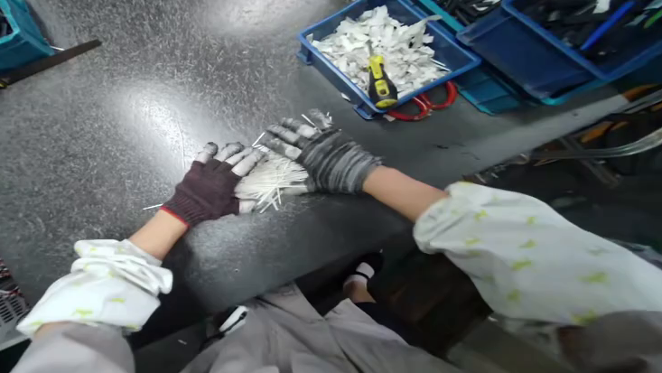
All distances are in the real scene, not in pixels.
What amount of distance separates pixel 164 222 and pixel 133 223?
112mm

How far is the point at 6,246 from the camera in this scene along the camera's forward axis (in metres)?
0.342

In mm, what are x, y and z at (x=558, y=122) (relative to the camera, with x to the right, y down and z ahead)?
(324, -137, 594)

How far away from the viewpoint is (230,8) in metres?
0.424

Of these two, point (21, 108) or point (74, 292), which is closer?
point (74, 292)

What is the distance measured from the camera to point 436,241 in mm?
357

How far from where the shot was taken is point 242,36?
1.418 feet

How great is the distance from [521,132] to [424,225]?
12.78 inches

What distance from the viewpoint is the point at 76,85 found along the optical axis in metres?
0.356

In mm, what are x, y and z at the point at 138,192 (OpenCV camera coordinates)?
(-300, 19, 397)

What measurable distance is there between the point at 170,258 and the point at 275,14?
56.6 centimetres

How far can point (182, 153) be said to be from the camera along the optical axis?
416mm

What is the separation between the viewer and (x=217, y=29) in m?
0.418

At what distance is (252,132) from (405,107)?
0.802 feet

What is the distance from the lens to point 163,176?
0.410 metres

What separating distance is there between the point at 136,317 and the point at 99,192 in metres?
0.262

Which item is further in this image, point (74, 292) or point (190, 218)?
point (190, 218)

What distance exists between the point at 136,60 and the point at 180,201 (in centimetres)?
33.5

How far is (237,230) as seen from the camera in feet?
1.449

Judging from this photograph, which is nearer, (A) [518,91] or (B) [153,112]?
(B) [153,112]

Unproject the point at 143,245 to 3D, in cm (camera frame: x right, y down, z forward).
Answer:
(-22.5, 10.3, 31.4)
